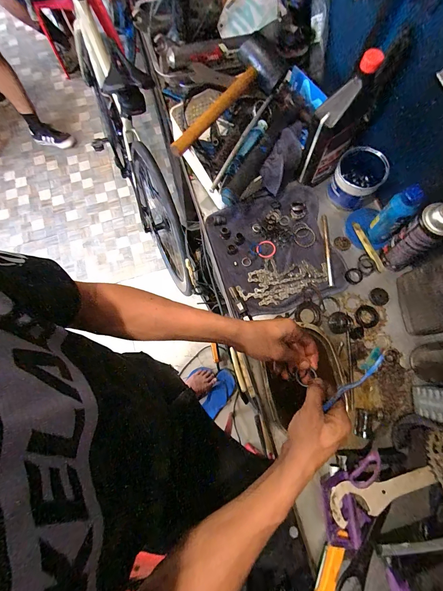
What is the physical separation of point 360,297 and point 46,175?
6.205ft

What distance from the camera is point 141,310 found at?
1.307 feet

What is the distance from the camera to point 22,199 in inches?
63.53

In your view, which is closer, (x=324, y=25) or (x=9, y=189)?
(x=324, y=25)

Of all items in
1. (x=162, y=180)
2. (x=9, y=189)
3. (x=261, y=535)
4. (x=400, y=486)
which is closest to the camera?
(x=261, y=535)

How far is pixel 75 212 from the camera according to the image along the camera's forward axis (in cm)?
160.2

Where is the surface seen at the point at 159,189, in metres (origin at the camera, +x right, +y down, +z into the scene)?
(-0.295, -0.503, 1.288)

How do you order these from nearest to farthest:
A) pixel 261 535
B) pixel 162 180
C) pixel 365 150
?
pixel 261 535
pixel 365 150
pixel 162 180

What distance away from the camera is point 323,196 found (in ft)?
2.131

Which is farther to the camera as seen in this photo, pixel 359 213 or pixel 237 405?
pixel 237 405

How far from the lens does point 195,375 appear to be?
52.33 inches

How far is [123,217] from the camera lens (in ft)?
5.237

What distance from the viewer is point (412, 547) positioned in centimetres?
43.6

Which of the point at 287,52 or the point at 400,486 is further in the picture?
the point at 287,52

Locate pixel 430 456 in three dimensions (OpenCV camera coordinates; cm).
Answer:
(35.5, 27.5, 46.3)

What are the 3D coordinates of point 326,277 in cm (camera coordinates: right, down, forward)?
(23.3, -4.1, 60.0)

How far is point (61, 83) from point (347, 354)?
2451mm

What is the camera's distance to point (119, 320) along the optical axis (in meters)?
0.401

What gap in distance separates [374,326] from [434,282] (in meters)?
0.139

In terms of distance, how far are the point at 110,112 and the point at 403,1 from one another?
1.149 meters

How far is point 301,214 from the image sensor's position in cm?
63.9

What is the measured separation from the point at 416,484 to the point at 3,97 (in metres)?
2.666

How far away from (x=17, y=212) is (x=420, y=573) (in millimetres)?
2128
